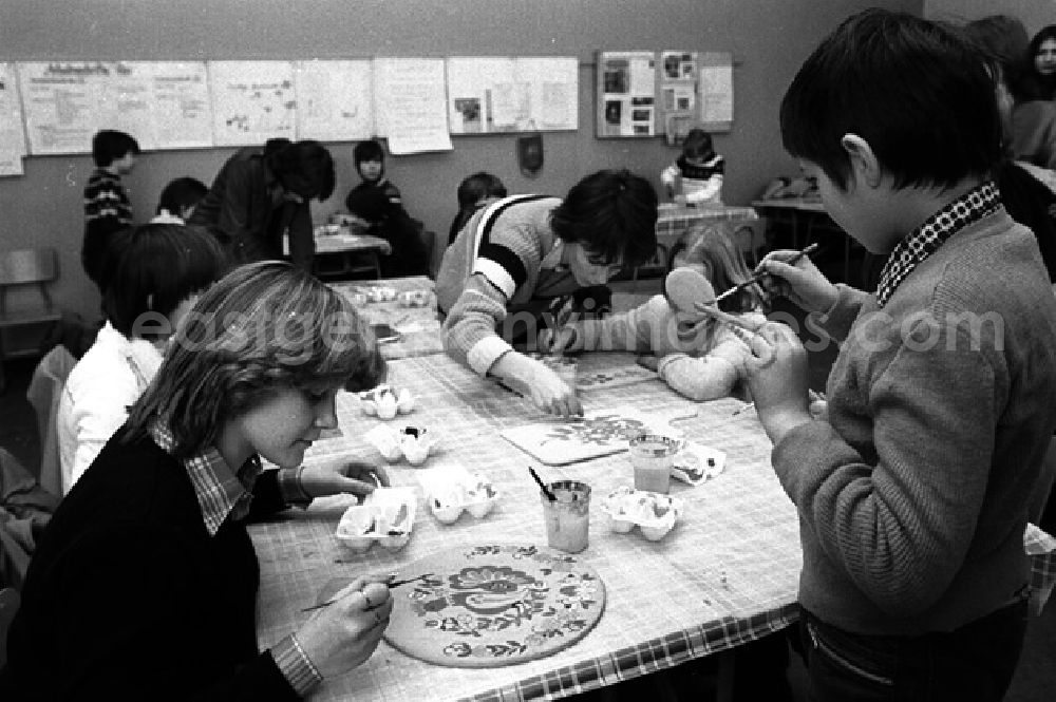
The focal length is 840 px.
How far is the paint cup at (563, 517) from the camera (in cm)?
157.3
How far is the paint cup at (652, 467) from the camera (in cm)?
179.5
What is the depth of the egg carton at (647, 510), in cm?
163.8
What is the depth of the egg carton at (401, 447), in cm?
202.5
